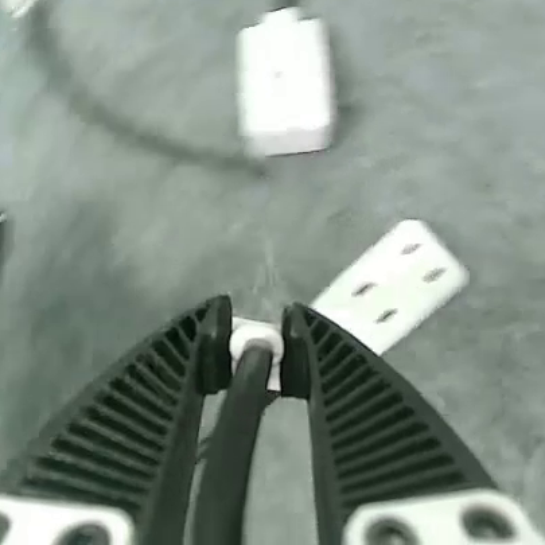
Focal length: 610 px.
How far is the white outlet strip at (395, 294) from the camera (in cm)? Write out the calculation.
True span ≈ 3.3 cm
Edge pixels: (361, 255), (420, 323)
Span in pixels = √((420 - 361)² + (323 - 255)²) = 90 px
Depth = focal length · true span / span in pixels = 610 · 3.3 / 90 = 22.4 cm
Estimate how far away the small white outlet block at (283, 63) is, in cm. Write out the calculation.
True span ≈ 5.5 cm
Edge pixels: (281, 10), (288, 154)
Span in pixels = √((288 - 281)² + (154 - 10)²) = 144 px
Depth = focal length · true span / span in pixels = 610 · 5.5 / 144 = 23.3 cm
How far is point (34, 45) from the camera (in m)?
0.27
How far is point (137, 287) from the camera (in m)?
0.24
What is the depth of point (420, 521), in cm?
7.4
